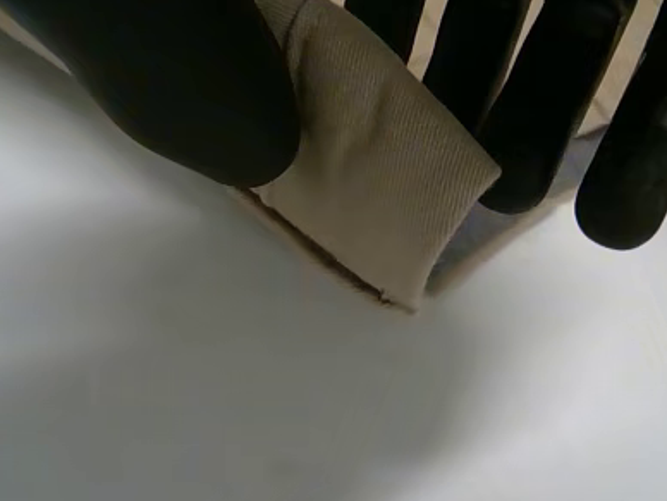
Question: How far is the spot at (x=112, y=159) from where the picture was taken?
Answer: 16.6 centimeters.

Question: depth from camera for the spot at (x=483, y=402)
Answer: 18.1 centimeters.

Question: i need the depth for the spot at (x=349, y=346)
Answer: 17.0 centimeters.

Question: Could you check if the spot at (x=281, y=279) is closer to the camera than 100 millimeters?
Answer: No.

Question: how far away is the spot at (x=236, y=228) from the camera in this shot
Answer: 17.2 centimeters.

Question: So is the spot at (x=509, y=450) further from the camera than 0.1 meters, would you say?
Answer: Yes.

